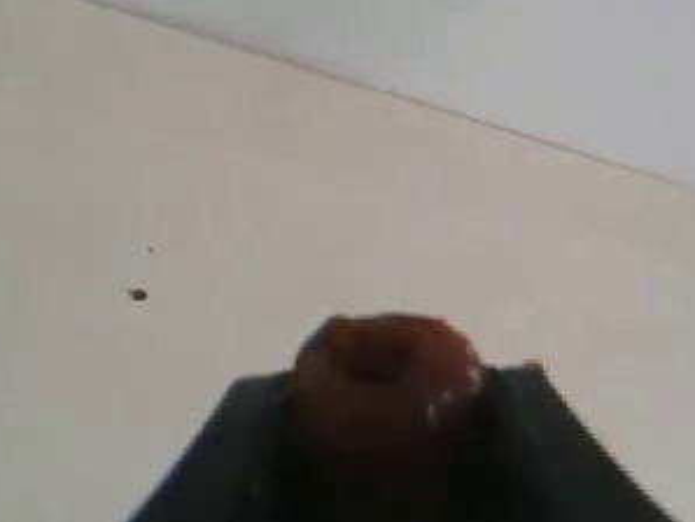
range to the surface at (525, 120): 531 mm
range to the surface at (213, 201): 411 mm
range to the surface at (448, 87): 496 mm
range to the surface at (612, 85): 513 mm
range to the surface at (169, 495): 94 mm
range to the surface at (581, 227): 546 mm
